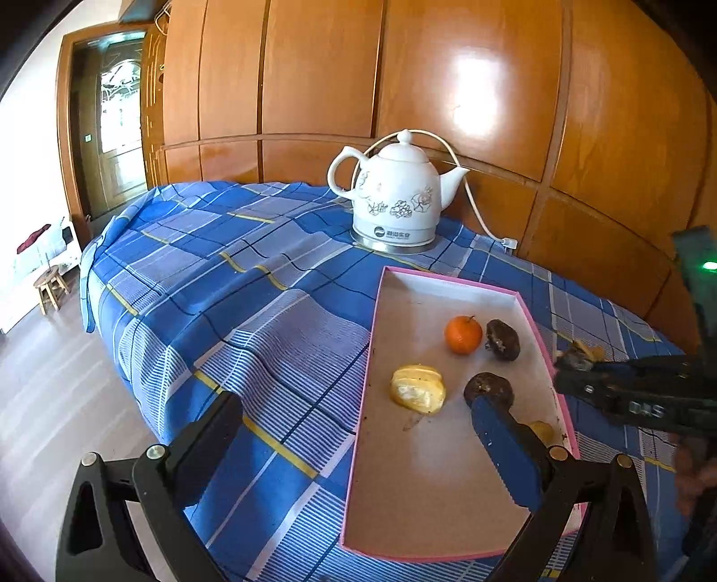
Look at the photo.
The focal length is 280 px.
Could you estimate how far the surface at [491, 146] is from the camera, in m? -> 0.43
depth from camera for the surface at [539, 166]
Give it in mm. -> 395
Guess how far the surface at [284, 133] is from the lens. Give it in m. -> 0.64
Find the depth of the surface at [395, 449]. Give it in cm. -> 19
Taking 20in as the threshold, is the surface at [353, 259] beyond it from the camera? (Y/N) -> N
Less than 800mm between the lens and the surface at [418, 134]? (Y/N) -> Y
